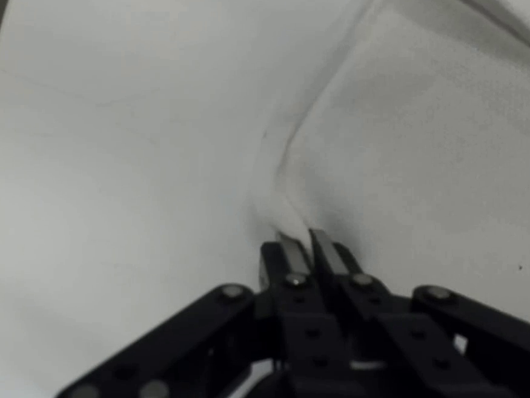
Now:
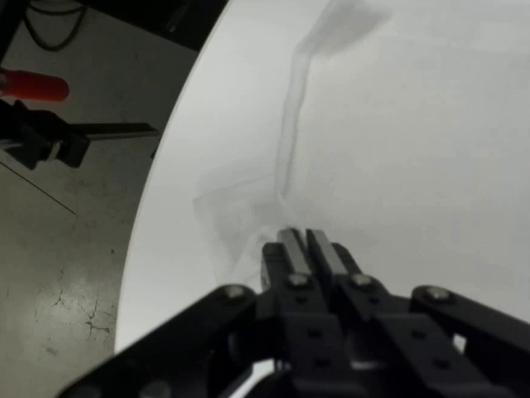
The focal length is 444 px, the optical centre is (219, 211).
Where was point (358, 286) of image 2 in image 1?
on the gripper
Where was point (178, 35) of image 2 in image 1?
out of view
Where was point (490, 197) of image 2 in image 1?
out of view
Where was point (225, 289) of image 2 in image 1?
on the gripper
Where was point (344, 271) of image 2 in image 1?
on the gripper
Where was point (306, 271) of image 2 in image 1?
on the gripper
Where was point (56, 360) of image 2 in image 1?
out of view
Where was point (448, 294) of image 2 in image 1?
on the gripper
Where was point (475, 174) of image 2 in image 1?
out of view
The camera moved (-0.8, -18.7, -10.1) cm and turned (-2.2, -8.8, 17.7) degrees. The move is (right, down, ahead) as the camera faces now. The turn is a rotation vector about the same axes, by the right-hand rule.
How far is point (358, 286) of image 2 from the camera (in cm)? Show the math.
In image 1: it moves with the camera, so can't triangulate
Depth ≈ 12.8 cm
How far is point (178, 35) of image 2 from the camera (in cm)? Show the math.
In image 1: out of view, so can't triangulate
Depth ≈ 55.2 cm
